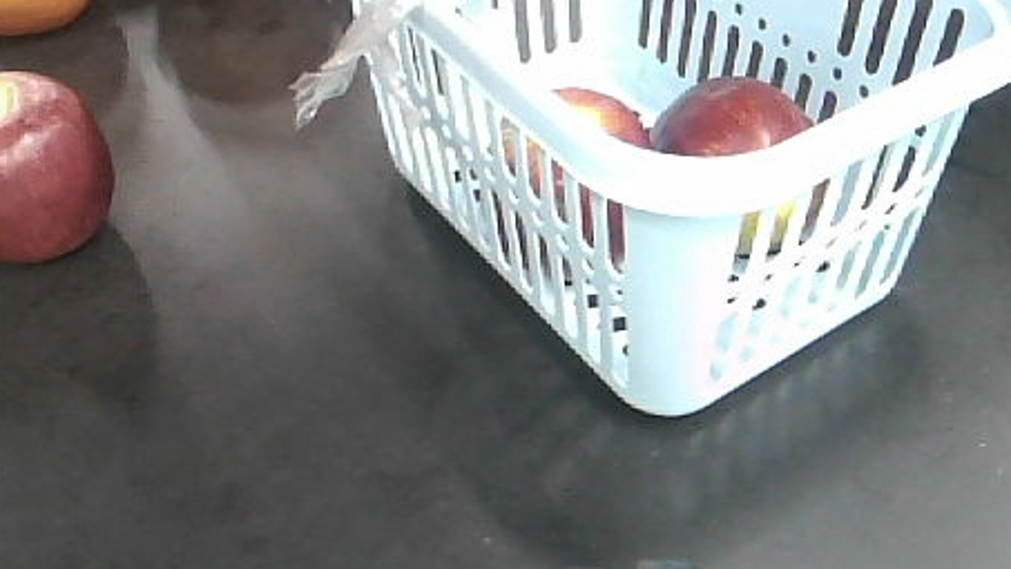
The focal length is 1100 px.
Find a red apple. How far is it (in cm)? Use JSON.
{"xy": [21, 150], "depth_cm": 46.3}
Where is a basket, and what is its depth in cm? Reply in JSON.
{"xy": [686, 273], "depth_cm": 36.9}
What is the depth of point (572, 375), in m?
0.47
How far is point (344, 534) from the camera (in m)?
0.41
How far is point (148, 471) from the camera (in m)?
0.43
